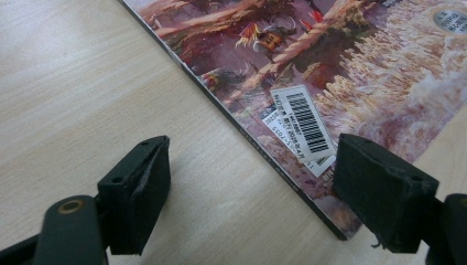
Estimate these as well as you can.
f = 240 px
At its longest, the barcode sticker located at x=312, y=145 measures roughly 3.9 cm.
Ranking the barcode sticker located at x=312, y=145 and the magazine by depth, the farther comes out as the magazine.
